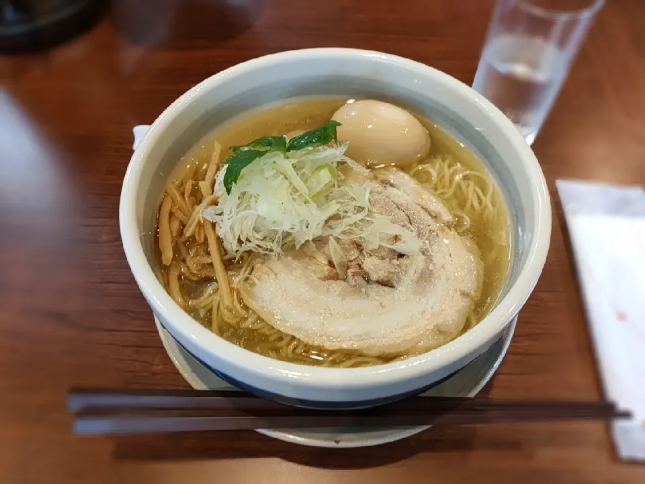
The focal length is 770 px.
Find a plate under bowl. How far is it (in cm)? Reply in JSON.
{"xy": [348, 435], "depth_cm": 32.0}
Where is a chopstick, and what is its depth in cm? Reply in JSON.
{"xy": [297, 417], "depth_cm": 31.2}
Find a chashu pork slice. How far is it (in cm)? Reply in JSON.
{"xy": [383, 285], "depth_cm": 35.2}
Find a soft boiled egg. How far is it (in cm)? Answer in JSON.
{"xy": [381, 134], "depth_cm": 38.5}
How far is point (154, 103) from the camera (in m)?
0.463
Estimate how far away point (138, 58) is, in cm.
48.8
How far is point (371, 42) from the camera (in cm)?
50.7
